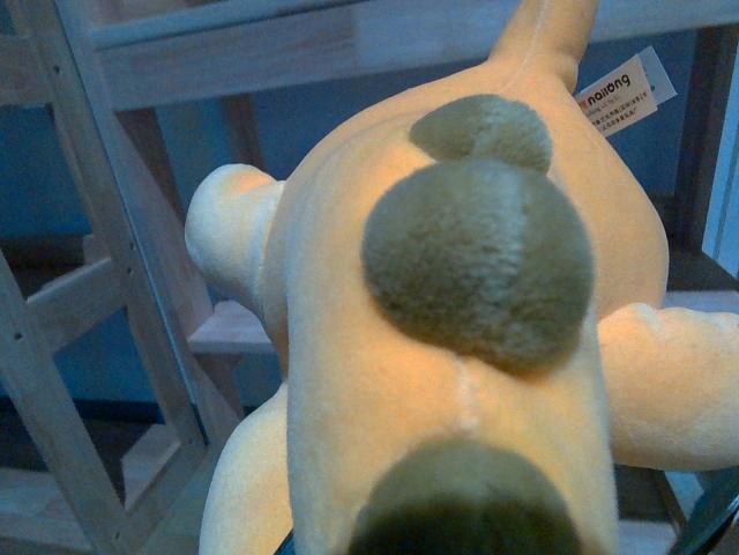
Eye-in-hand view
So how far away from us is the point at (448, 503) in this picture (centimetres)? approx. 6.5 cm
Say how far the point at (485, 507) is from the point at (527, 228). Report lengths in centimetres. approx. 4.1 cm
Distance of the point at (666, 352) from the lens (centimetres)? approx. 11.3 cm
